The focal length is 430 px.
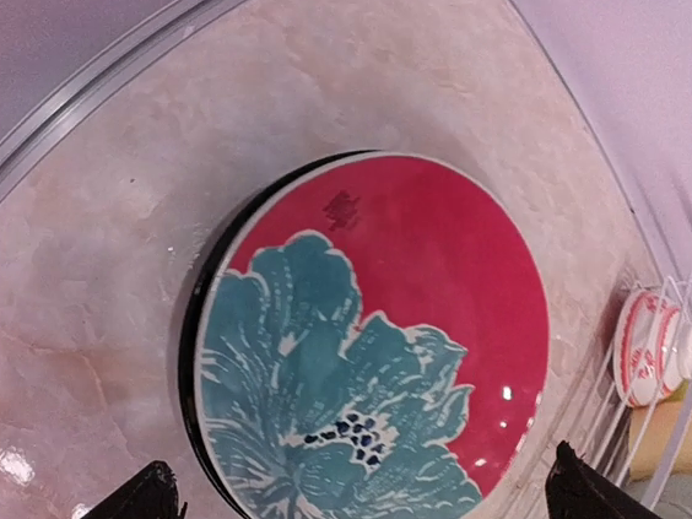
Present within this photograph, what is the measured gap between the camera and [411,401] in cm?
22.7

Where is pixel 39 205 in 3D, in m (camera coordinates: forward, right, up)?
(0.169, -0.145, 0.026)

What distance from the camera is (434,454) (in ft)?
0.758

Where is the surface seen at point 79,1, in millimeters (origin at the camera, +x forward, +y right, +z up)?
(161, -133, 129)

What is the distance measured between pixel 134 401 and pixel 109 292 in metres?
0.054

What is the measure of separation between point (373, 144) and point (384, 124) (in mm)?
16

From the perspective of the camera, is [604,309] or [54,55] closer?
[54,55]

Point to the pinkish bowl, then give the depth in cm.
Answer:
(648, 351), 29.6 cm

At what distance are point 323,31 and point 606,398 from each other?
0.393m

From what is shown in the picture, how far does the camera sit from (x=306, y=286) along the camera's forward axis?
20.2 cm

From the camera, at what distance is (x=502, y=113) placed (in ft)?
0.978

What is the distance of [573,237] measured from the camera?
1.078 feet

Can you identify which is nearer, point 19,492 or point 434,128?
point 19,492

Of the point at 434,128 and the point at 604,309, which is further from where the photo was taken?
the point at 604,309

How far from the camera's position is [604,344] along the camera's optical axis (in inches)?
13.66

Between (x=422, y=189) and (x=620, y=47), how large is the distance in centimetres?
26.0

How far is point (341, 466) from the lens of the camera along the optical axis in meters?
0.206

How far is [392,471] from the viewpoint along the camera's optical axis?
0.718 feet
